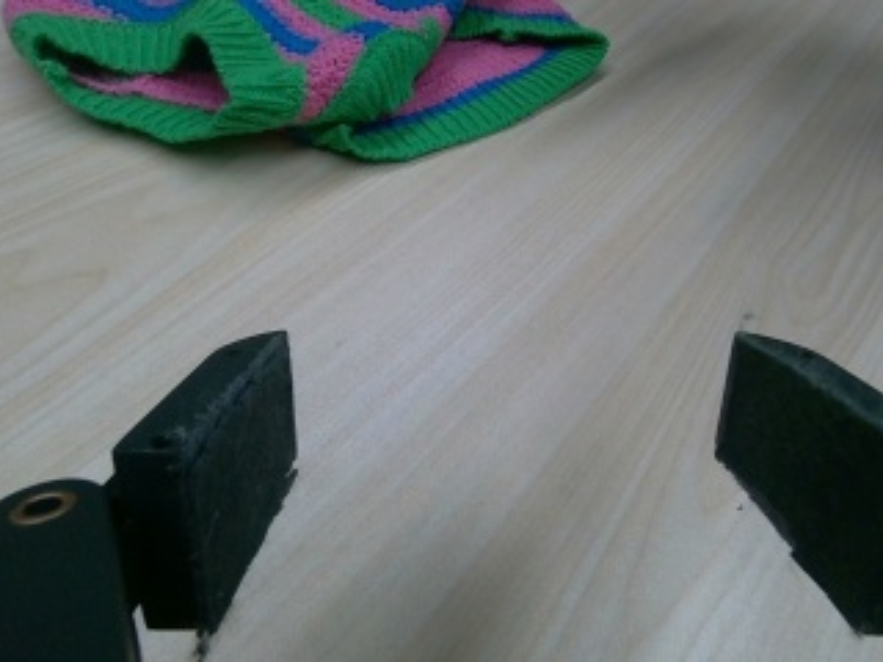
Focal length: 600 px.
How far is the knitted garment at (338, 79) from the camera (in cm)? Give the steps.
True size ≈ 20.7 cm
Edge pixels: (45, 79), (583, 79)
Size in pixels = 583 - 45 = 538 px
Distance from the camera = focal length * true size / size in pixels = 600 * 20.7 / 538 = 23.1 cm
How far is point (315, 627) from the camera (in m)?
0.127
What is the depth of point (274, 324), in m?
0.171
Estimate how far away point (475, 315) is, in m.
0.182
